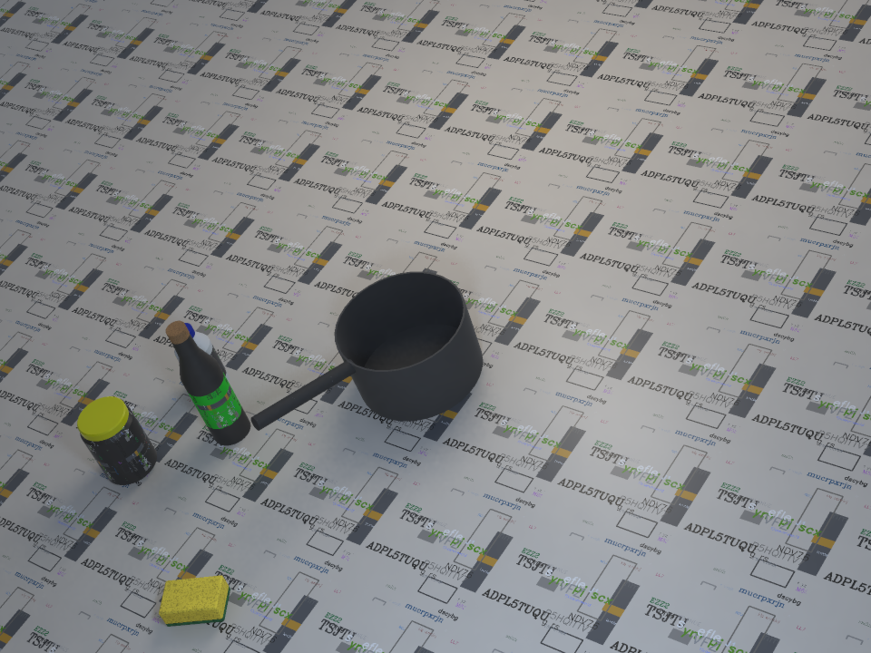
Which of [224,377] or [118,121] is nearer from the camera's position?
[224,377]

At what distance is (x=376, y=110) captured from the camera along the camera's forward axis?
9.798 feet

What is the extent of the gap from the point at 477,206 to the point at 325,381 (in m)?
0.506

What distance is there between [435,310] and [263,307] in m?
0.326

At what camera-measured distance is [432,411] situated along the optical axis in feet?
7.960

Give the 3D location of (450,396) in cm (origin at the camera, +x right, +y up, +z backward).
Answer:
(2.2, -10.3, -242.2)

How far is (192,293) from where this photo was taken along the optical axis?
9.107ft

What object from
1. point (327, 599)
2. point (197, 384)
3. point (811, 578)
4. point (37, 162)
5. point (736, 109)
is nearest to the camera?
point (811, 578)

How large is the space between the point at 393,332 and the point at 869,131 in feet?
2.658

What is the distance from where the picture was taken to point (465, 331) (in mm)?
2401

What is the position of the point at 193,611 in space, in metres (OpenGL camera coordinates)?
(-0.331, -0.390, -2.265)

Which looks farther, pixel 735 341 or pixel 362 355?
pixel 362 355

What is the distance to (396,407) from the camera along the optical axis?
7.945 ft

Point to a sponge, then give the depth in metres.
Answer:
[194, 600], 2.274 metres

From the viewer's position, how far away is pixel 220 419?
246.6 cm

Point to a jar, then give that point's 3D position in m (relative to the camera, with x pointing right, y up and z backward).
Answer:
[116,441], at (-0.469, -0.169, -2.437)

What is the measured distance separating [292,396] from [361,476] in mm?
157

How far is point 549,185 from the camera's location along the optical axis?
271.7cm

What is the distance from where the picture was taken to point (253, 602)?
90.04 inches
